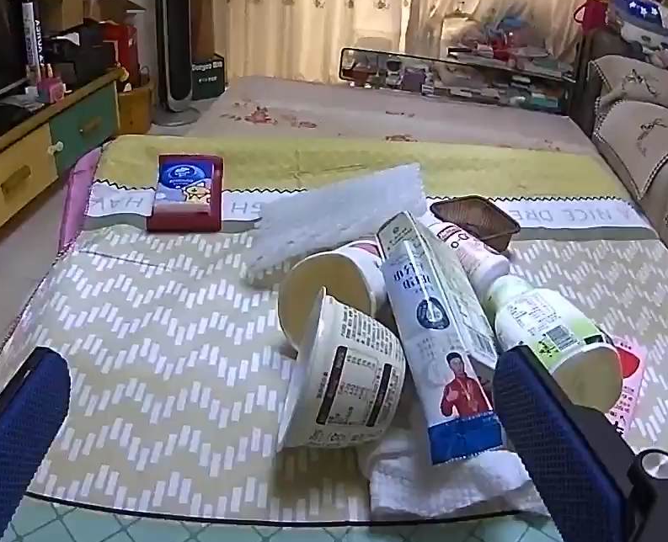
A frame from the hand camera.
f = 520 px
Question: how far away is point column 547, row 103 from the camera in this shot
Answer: 8.1 ft

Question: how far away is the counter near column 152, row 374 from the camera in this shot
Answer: 1.1 ft

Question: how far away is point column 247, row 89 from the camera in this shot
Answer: 8.2 ft

